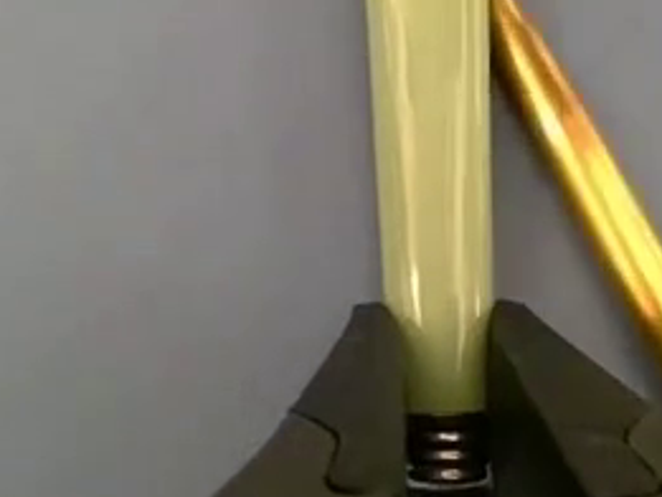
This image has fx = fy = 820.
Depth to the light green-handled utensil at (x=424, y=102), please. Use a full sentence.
The distance from the camera to the light green-handled utensil at (x=424, y=102) is 10.1 centimetres.
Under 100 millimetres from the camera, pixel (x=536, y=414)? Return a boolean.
true
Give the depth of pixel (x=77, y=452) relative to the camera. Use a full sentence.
Pixel (x=77, y=452) lies at roughly 11.7 centimetres from the camera.
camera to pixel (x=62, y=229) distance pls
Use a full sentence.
Pixel (x=62, y=229) sits 12.4 centimetres from the camera.
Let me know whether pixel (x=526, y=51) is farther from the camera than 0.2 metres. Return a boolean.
false
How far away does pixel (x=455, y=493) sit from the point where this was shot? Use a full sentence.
The estimated depth of pixel (x=455, y=493) from the camera is 9.8 centimetres.
